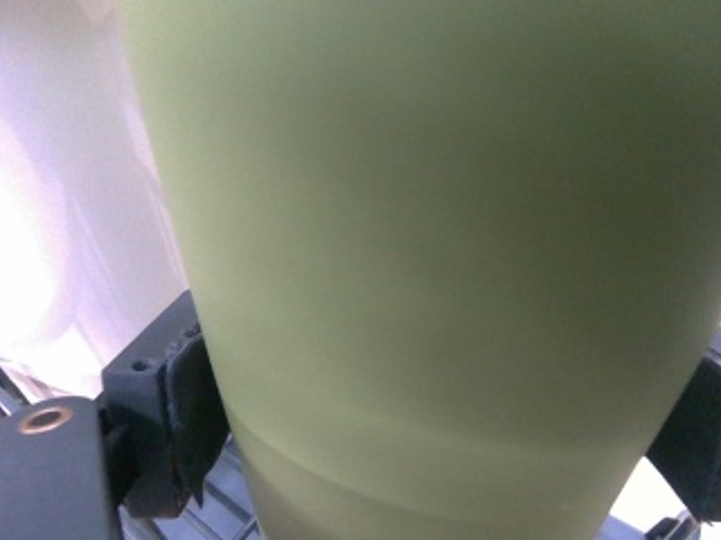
Is it pixel (183, 322) or pixel (21, 311) that's farther from the camera? -> Pixel (21, 311).
Is it pixel (21, 221) or pixel (179, 417) that's farther from the camera? -> Pixel (21, 221).
Is it pixel (28, 138) or pixel (688, 496) that's farther from the camera? -> Pixel (28, 138).
How far from the camera would you say pixel (125, 372) is (m)? Roughly is fine. -> About 0.07 meters from the camera.
need distance pixel (21, 221) to pixel (28, 138)
I need it in m. Roughly is fine. -> Around 0.02 meters.
If you stretched a string from pixel (21, 311) straight to pixel (125, 372), how long would it be (m)? Roughly is fine. -> Estimated: 0.07 meters.
